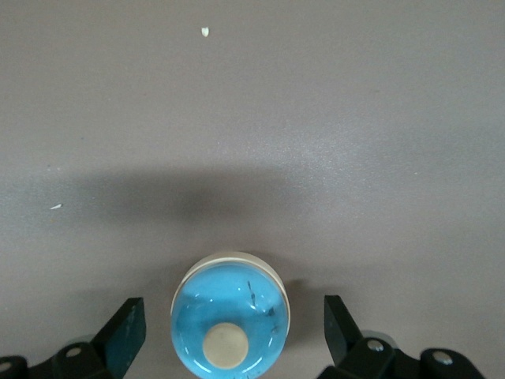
How far is the blue bell at (229, 320) from the end effector fingertips in inches?
I'd put it at 1.0 inches.
